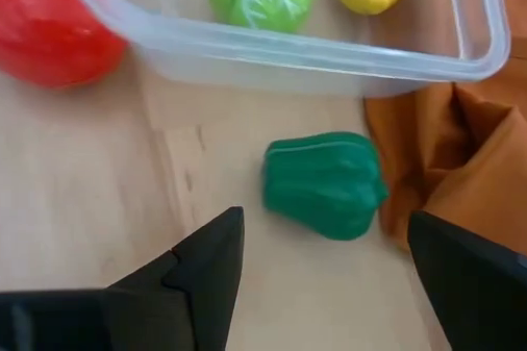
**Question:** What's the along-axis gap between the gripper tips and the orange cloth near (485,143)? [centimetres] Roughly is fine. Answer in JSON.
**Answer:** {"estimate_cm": 4}

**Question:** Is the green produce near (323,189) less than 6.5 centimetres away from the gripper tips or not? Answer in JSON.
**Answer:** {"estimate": true}

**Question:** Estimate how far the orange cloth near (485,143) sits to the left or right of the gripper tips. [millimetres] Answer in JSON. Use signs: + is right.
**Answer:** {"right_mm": 73}

